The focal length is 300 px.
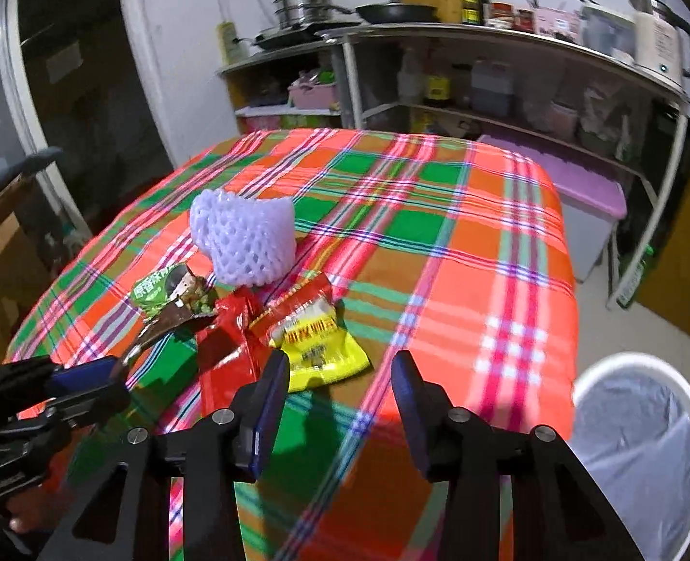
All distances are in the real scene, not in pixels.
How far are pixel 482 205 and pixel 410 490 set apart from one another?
246mm

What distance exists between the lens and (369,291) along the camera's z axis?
0.661 feet

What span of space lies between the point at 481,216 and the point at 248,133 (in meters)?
1.450

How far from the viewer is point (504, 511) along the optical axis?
0.308ft

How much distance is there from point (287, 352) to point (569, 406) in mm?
169

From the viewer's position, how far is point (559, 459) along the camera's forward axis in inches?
2.06

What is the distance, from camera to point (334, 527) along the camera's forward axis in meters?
0.103

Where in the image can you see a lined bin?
[640, 449]

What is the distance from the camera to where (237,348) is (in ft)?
0.542

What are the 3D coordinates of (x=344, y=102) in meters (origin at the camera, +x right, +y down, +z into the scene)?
(0.002, -0.608, 0.890)

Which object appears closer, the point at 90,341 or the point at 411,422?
the point at 411,422

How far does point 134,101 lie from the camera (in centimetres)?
133.4

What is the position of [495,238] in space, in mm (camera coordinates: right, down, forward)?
(125, -35, 224)

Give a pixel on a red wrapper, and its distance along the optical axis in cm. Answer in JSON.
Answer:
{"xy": [229, 343], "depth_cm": 17.0}

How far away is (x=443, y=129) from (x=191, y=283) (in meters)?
1.204

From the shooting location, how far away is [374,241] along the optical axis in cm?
24.0

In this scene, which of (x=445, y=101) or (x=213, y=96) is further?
(x=213, y=96)

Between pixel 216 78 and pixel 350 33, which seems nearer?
pixel 350 33

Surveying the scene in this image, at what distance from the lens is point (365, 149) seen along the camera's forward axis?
37.6cm
